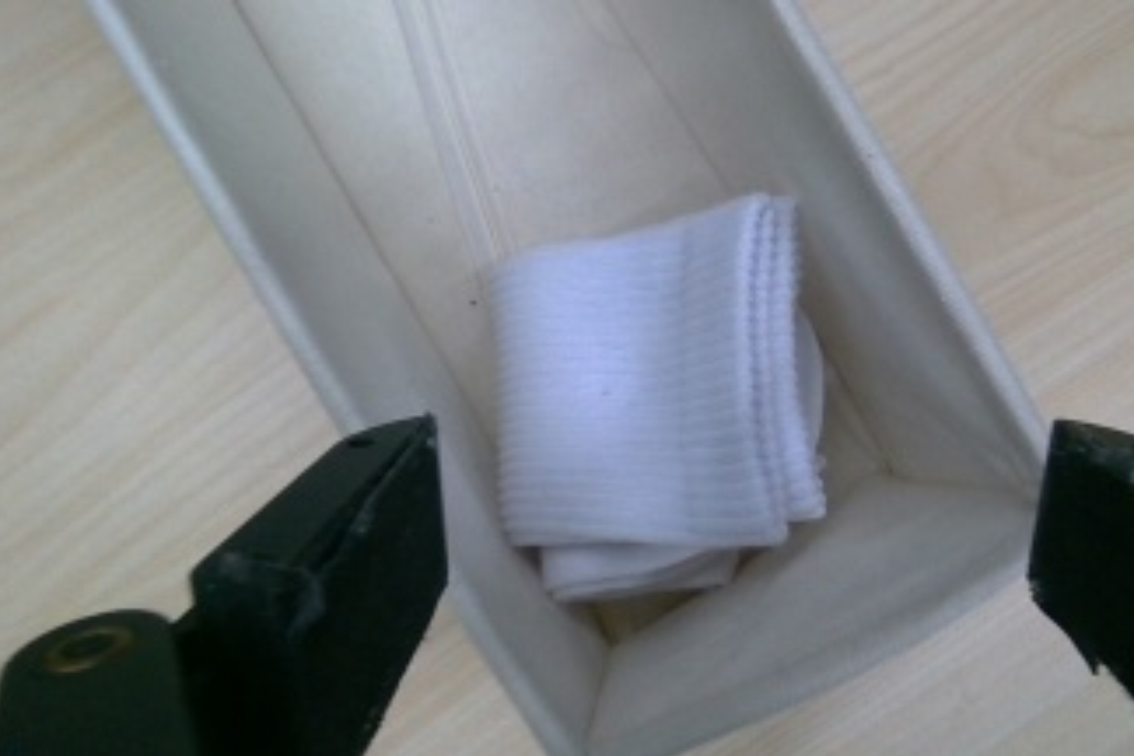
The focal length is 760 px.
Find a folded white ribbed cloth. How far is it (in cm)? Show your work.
Pixel: (656, 393)
Edge pixels: (638, 232), (679, 587)
Size in pixels = √((679 - 638)² + (587 - 232)²) = 357 px
Real size ≈ 8.5 cm
Distance from the camera = focal length · real size / size in pixels = 760 · 8.5 / 357 = 18.1 cm
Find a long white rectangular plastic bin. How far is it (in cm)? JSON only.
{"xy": [936, 365], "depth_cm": 14.9}
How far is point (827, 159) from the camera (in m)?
0.146
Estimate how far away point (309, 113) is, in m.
0.226
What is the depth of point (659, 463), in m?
0.163
